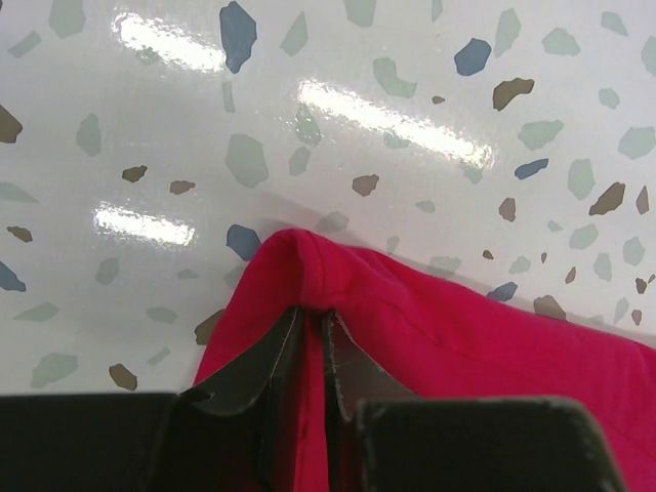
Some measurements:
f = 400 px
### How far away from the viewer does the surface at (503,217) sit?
approximately 0.176 metres

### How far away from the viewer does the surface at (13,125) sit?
approximately 0.131 metres

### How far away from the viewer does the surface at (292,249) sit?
approximately 0.155 metres

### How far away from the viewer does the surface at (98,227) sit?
approximately 0.144 metres

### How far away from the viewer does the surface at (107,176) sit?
approximately 0.140 metres

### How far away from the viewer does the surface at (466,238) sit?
approximately 0.175 metres

